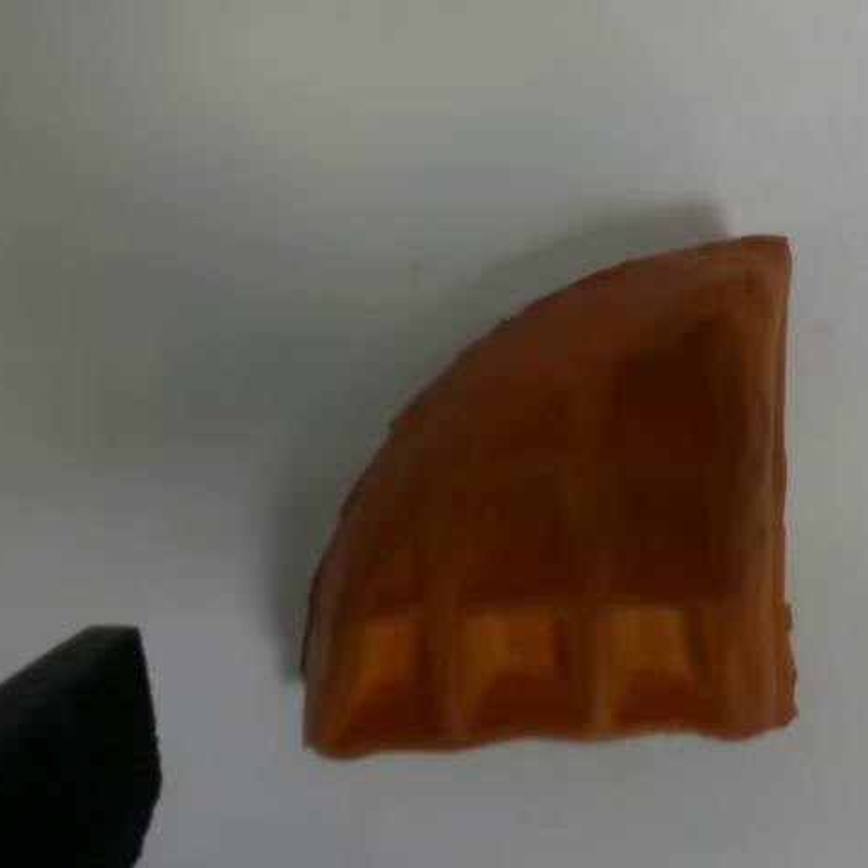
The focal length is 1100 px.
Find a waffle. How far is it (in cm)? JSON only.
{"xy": [568, 525], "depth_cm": 16.4}
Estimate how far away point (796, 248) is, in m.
0.183
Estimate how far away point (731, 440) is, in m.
0.159
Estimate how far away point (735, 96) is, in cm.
17.8
